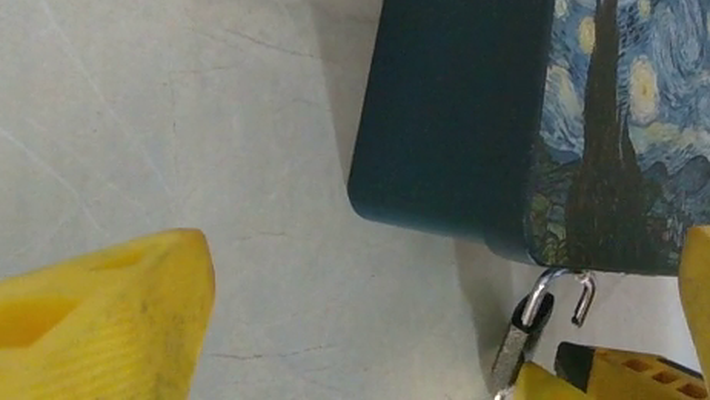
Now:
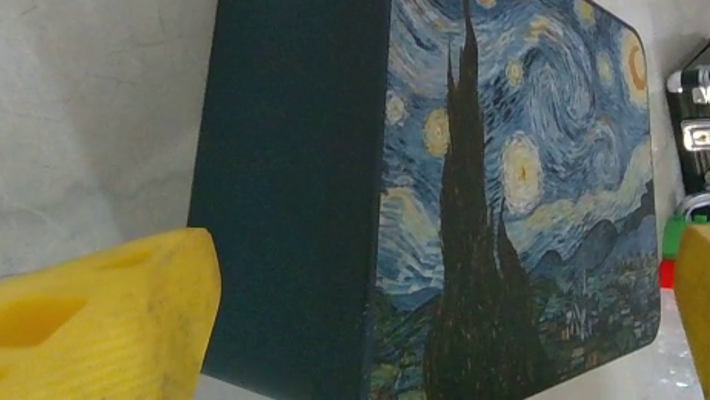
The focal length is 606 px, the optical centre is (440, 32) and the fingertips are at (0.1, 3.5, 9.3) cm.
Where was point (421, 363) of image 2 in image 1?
[563, 206]
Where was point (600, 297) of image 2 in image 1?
[694, 218]
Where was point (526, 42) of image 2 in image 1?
out of view
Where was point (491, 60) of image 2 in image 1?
out of view
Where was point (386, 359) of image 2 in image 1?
[542, 191]
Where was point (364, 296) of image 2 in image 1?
[530, 139]
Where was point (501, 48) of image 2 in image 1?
out of view
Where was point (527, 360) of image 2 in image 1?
[636, 241]
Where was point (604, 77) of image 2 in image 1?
out of view
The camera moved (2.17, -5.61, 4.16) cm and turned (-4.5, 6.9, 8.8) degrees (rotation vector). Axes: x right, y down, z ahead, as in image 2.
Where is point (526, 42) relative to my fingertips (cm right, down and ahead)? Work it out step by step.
In image 1: out of view, so can't triangulate
Estimated depth ≈ 18.8 cm
Right of the camera = (x - centre x) · depth / focal length = (526 - 440) · 18.8 / 606 = 2.7 cm
Down from the camera = (y - centre y) · depth / focal length = (42 - 32) · 18.8 / 606 = 0.3 cm
From the fingertips = (right, down, depth) - fingertips = (2.7, 0.3, 18.8) - (0.1, 3.5, 9.3) = (2.6, -3.2, 9.5) cm
Between the fingers? no
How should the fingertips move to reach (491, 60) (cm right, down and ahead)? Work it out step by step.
In image 1: out of view, so can't triangulate
Estimated depth ≈ 17.1 cm
Right of the camera = (x - centre x) · depth / focal length = (491 - 440) · 17.1 / 606 = 1.4 cm
Down from the camera = (y - centre y) · depth / focal length = (60 - 32) · 17.1 / 606 = 0.8 cm
From the fingertips = (right, down, depth) - fingertips = (1.4, 0.8, 17.1) - (0.1, 3.5, 9.3) = (1.3, -2.7, 7.8) cm
Between the fingers? no
